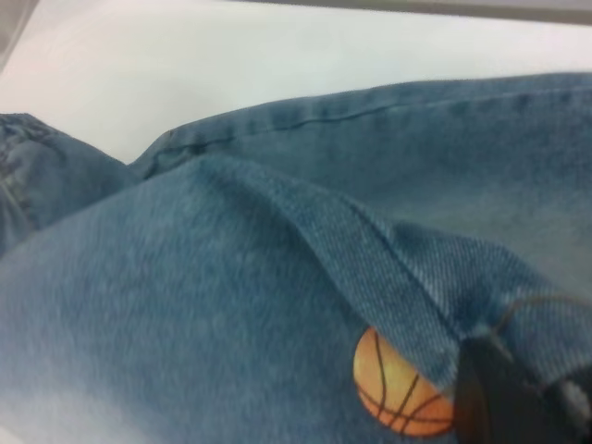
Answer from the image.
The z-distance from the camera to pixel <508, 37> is 0.322 m.
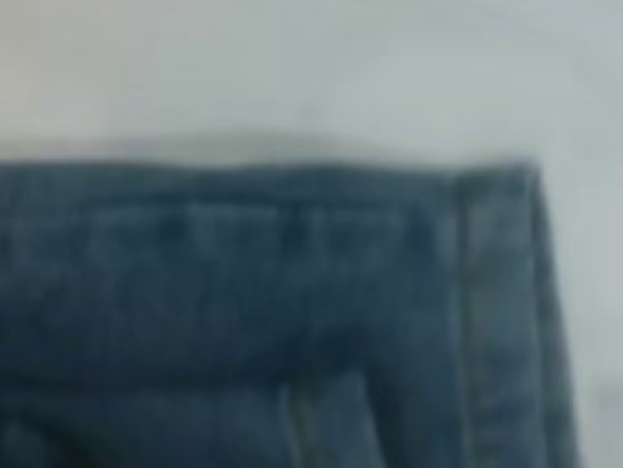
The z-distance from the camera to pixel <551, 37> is 0.276 m.
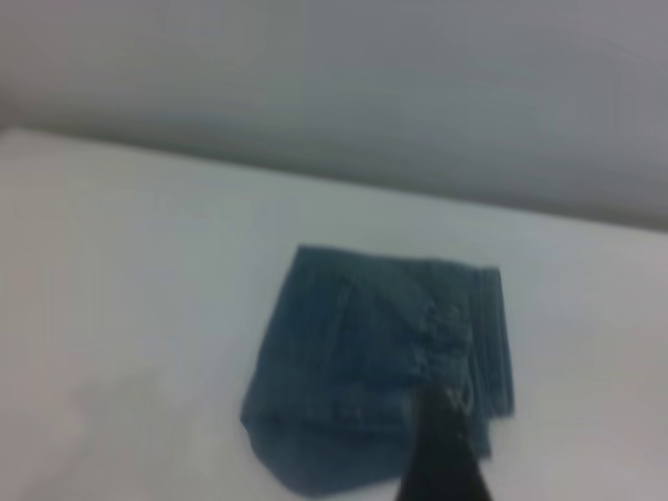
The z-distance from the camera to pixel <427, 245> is 0.790 m.
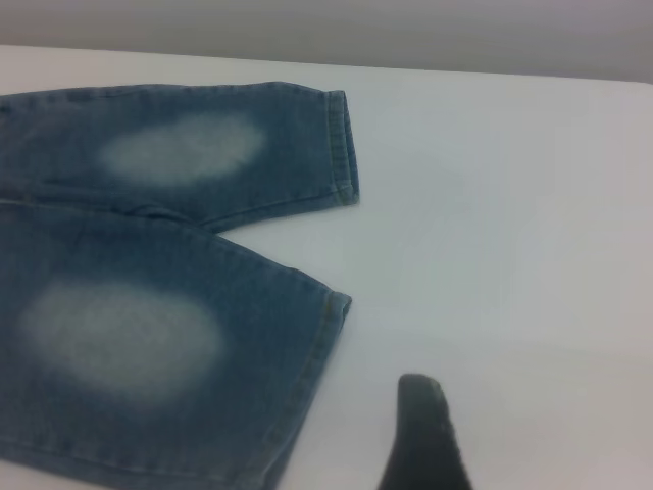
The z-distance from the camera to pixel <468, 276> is 0.539 m.
